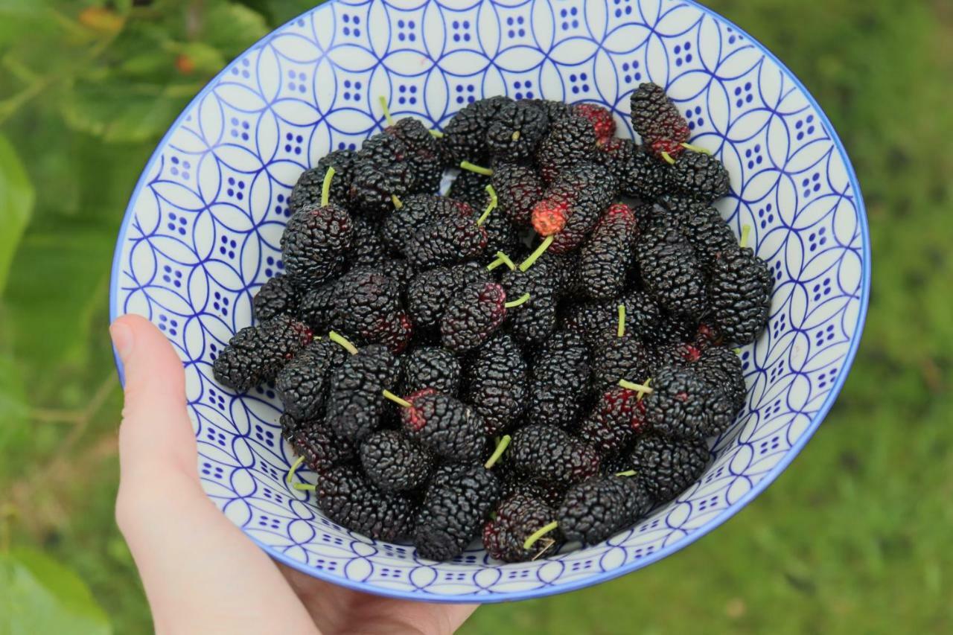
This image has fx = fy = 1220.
The camera is separated from the ripe dark mulberry at (497, 383) by 30.2cm.
Measured across, the ripe dark mulberry at (497, 383) comes to 1.5cm.
The actual length of the ripe dark mulberry at (497, 383) is close to 2.5cm.
